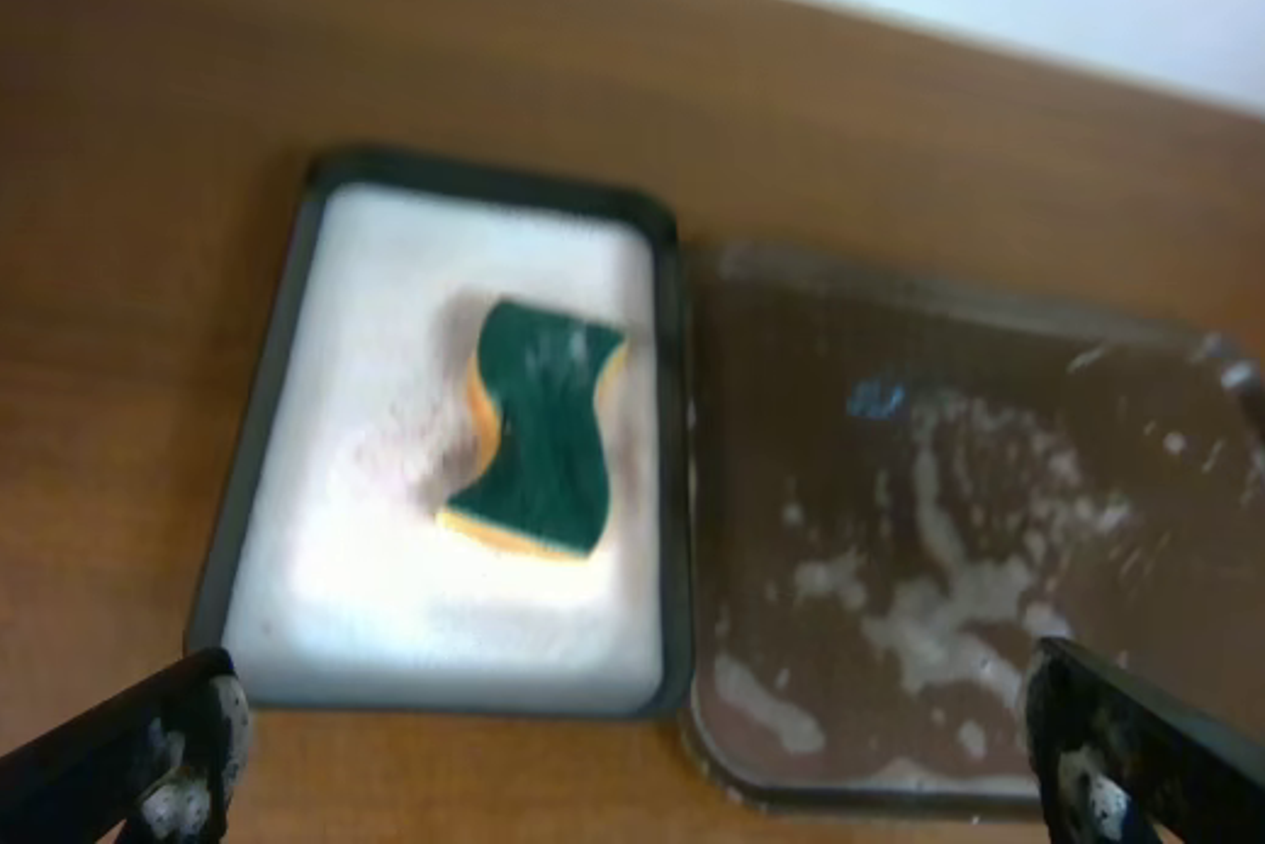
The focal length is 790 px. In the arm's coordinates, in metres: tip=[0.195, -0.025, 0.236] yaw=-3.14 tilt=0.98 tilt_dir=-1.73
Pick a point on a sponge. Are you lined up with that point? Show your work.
Sponge: pixel (531, 507)
Going straight down, the gripper lands at: (482, 793)
Offset right in the image: about 0.006 m
Offset up in the image: about 0.108 m
Image right, in the arm's axes = (cos(yaw), sin(yaw)) = (cos(-3.14), sin(-3.14)) = (-1.000, -0.002)
Image up, in the arm's axes = (-sin(yaw), cos(yaw)) = (0.002, -1.000)
Move = offset right * image right + offset up * image up = 0.006 * (-1.000, -0.002) + 0.108 * (0.002, -1.000) = (-0.006, -0.108) m
Target = tip + move = (0.195, -0.025) + (-0.006, -0.108) = (0.189, -0.133) m
Length of the move = sqrt((-0.006)^2 + (-0.108)^2) = 0.108 m
Lined up (within 0.02 m)? 0.108 >= 0.02, so no
